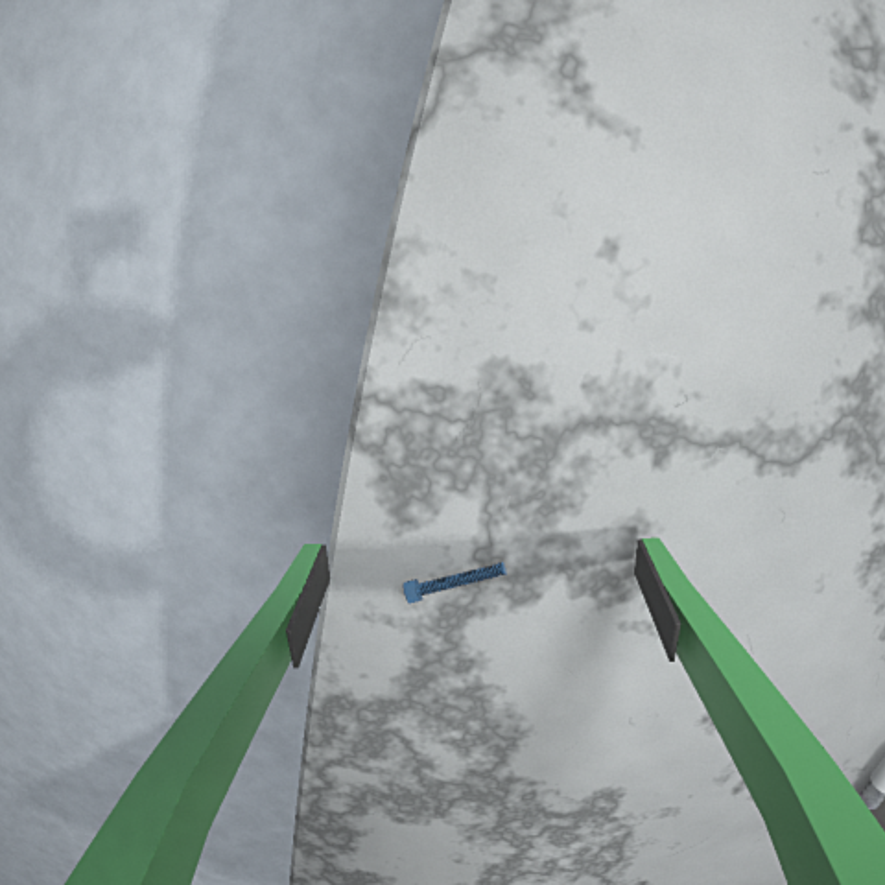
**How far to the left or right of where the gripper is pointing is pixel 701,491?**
Roughly 0.060 m to the right for pixel 701,491.

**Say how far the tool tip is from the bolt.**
The fingertips are 0.014 m from the bolt.

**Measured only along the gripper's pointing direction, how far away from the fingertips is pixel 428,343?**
0.006 m from the fingertips.

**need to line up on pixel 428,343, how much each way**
Move the gripper 0.013 m to the left and 0.057 m up.

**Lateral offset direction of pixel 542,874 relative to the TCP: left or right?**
From what I can see, right.

